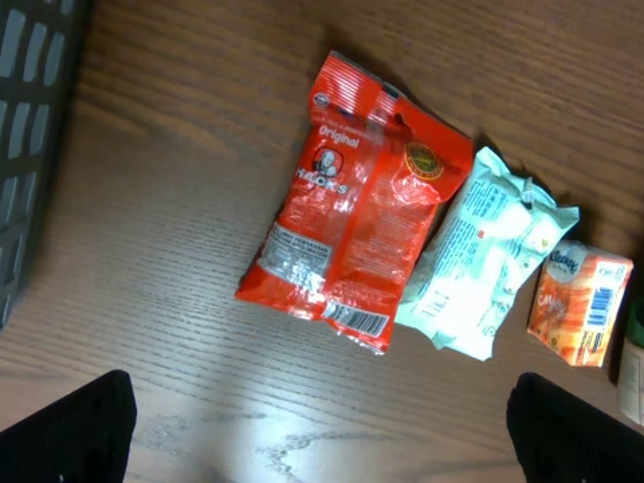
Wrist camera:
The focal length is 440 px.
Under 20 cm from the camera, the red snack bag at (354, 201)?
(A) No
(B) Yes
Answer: (A) No
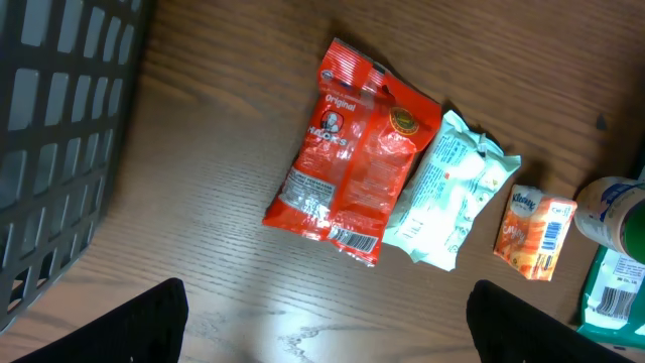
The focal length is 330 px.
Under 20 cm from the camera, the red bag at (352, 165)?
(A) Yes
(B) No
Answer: (B) No
